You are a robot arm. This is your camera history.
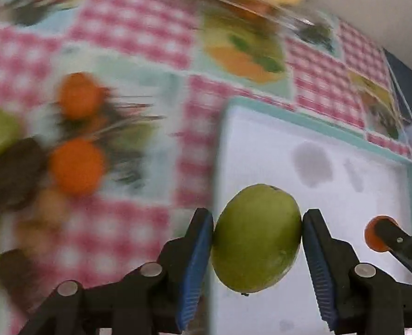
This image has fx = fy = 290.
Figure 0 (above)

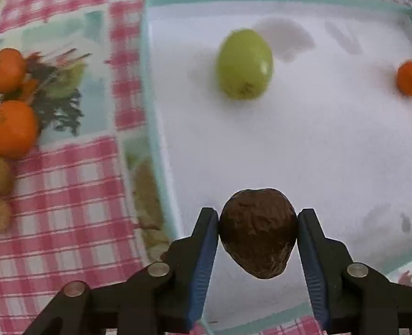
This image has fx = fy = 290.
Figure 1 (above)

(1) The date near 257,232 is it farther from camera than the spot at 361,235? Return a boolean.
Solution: false
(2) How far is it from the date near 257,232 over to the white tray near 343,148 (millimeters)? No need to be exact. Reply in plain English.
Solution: Around 125 mm, point to point.
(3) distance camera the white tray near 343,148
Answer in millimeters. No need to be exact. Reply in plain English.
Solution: It's about 195 mm away.
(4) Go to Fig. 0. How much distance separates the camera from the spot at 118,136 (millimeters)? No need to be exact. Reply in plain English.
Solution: Around 220 mm.
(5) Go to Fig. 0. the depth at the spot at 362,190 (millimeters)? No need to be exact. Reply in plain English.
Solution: Depth: 304 mm.
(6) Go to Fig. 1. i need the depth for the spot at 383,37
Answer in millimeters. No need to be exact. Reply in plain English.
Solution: That's 235 mm.
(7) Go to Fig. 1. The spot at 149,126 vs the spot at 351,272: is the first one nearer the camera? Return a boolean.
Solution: false
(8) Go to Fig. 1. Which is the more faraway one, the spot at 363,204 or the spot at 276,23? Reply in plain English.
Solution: The spot at 276,23 is further away.
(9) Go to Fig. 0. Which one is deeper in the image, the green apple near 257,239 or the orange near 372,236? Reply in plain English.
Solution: The orange is the farther one.
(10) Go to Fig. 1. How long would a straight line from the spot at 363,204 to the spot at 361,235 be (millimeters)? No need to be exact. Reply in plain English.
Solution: It's about 24 mm.
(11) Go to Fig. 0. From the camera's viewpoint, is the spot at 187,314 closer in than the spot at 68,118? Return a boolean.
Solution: true
